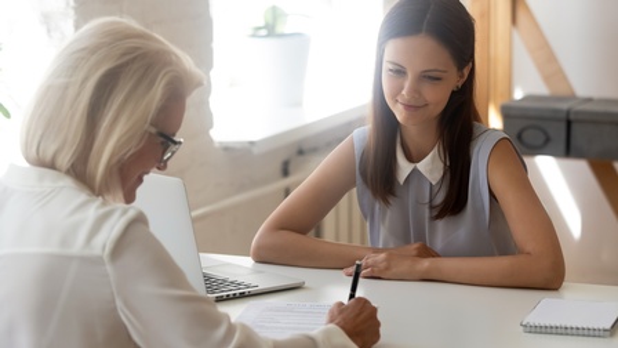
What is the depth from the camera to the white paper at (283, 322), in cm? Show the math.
Opposite edges: (235, 319), (326, 322)
Real size parallel to the image plane ≈ 17.0 cm
Size in pixels = √((326 - 235)² + (322 - 319)²) = 91 px
Focal length ≈ 1140 px
Distance = focal length × real size / size in pixels = 1140 × 17.0 / 91 = 213.0 cm
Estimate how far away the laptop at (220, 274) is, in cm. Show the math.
Opposite edges: (146, 176), (284, 290)
Real size parallel to the image plane ≈ 34.5 cm
Size in pixels = √((284 - 146)² + (290 - 176)²) = 179 px
Distance = focal length × real size / size in pixels = 1140 × 34.5 / 179 = 219.7 cm
